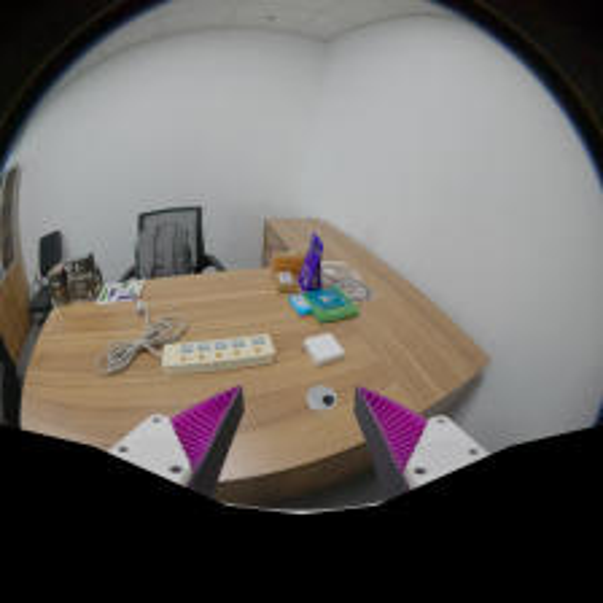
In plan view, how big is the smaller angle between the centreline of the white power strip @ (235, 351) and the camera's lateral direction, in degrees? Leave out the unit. 18
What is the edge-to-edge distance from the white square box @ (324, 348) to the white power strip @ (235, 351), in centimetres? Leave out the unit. 8
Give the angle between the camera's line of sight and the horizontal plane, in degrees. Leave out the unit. 34
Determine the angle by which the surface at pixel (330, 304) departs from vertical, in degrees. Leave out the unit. 86
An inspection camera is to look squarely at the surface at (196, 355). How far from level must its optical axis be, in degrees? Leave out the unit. 89
